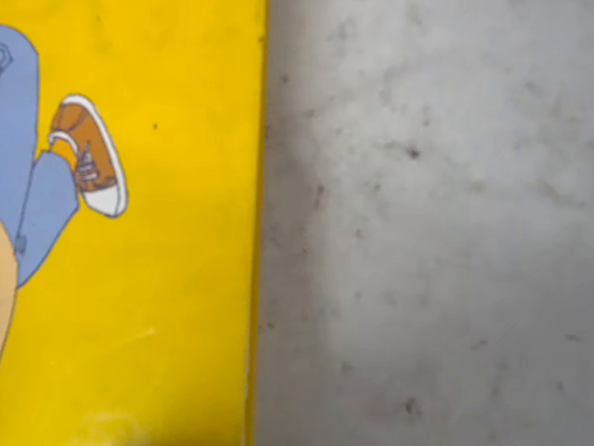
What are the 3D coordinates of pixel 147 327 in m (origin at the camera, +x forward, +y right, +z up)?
(0.095, -0.026, -0.017)

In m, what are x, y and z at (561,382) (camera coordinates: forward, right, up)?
(0.099, 0.038, -0.022)

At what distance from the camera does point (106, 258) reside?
97mm

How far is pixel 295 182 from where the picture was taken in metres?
0.11

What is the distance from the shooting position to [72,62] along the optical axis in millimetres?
102

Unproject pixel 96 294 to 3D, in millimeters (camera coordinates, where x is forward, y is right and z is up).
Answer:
(97, -36, -12)

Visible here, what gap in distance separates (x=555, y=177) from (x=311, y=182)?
0.04 meters

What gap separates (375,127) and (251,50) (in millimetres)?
25

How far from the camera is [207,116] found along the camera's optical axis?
0.10 m

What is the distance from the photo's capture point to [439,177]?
103 millimetres

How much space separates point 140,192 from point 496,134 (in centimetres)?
6.0

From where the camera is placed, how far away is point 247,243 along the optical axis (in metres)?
0.10

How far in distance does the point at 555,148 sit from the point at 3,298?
9.8cm

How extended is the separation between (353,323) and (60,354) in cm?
5.2

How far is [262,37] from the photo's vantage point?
0.10 meters

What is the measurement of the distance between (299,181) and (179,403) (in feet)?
0.14

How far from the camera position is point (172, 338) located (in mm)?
95

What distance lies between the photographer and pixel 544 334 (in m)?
0.10
